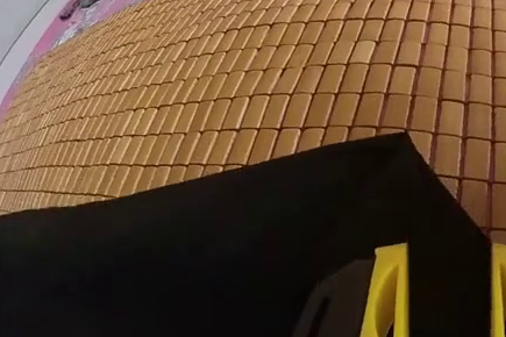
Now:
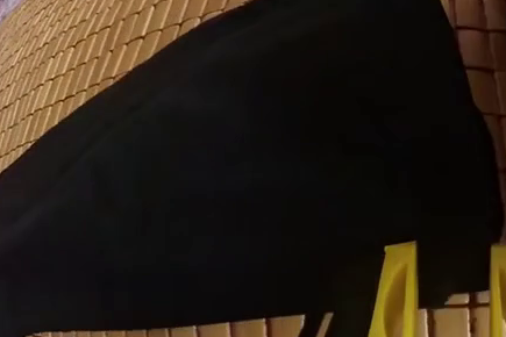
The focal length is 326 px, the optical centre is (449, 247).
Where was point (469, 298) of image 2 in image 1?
out of view
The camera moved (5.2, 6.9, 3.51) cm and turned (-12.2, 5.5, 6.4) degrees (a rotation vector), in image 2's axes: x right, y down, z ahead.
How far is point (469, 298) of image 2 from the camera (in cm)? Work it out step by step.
In image 1: out of view, so can't triangulate
Depth by eye ≈ 21.4 cm
